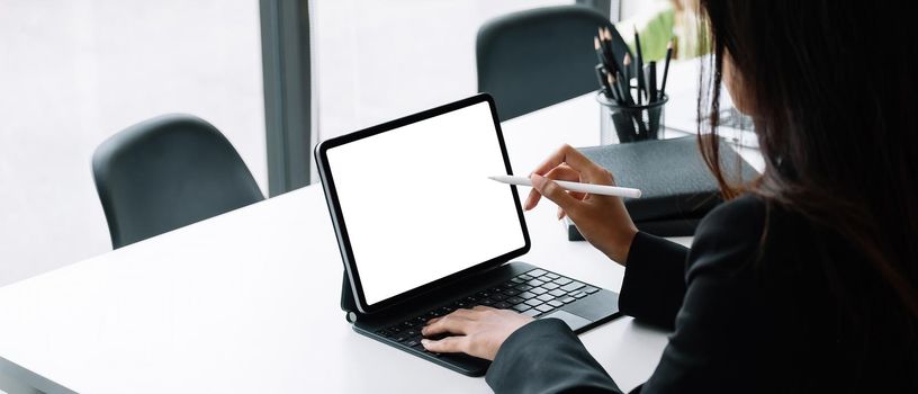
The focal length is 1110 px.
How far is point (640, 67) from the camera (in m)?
1.820
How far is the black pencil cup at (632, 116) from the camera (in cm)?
181.1
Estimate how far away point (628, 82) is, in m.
1.792
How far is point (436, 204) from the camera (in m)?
1.331
